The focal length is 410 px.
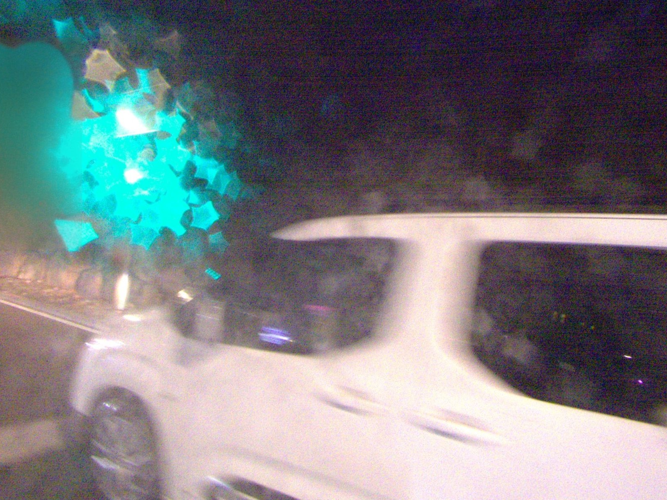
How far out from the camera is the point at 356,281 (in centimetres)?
177

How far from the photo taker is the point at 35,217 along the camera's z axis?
10.4m

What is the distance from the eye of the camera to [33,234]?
10.3m

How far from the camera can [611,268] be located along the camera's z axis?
1.35 meters

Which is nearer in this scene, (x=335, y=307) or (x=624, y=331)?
(x=624, y=331)

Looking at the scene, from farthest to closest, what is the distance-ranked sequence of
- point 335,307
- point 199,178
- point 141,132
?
1. point 199,178
2. point 141,132
3. point 335,307

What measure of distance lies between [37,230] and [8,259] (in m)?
1.23

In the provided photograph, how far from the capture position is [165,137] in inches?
304

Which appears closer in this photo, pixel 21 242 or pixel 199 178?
pixel 21 242

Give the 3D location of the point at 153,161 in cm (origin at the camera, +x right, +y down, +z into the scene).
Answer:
(-346, -165, 784)

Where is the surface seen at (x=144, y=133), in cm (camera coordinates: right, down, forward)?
(-354, -211, 765)

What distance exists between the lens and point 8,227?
11038 mm

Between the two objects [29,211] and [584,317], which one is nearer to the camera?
[584,317]

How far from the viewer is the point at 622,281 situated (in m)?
1.34

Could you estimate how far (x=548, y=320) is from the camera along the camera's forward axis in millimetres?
1390

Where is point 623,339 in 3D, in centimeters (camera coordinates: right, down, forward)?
(95, 28, 137)

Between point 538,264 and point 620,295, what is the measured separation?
250 mm

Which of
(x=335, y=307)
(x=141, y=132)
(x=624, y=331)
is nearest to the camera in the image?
(x=624, y=331)

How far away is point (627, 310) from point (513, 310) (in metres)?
0.34

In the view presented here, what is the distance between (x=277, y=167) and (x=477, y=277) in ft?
34.8

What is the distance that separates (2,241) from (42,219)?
6.05ft

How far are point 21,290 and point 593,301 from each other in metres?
10.8

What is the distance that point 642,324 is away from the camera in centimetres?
127
